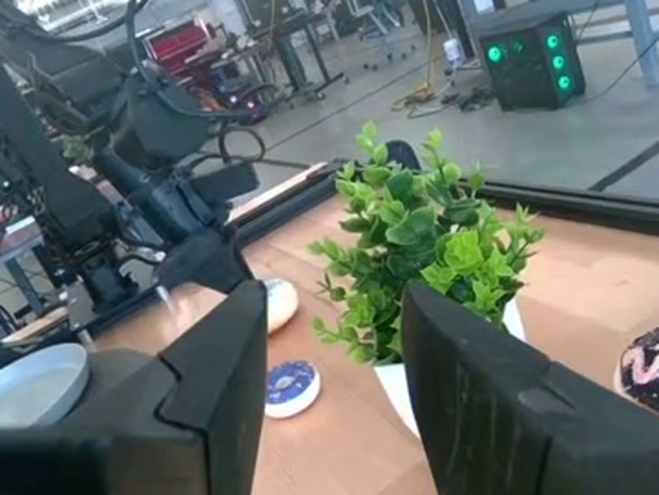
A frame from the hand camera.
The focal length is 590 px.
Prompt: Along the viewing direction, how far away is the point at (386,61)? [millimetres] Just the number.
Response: 4462

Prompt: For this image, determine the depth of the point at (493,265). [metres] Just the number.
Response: 0.267

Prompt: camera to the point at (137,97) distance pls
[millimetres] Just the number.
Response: 458

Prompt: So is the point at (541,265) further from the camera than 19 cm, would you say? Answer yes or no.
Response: Yes.

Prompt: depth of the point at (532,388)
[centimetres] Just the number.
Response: 7.0

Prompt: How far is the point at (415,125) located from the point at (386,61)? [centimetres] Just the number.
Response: 71.0

